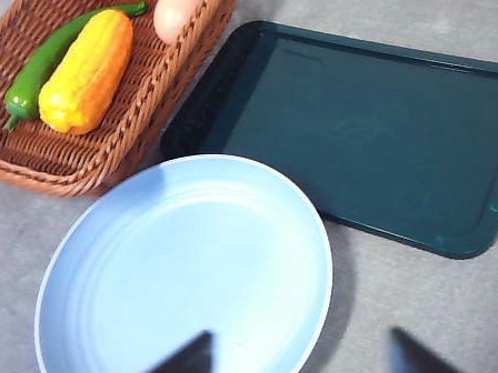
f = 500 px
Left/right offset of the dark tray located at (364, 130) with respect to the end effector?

Right by 1.9 inches.

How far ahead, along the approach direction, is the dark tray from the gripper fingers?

10.6 inches.

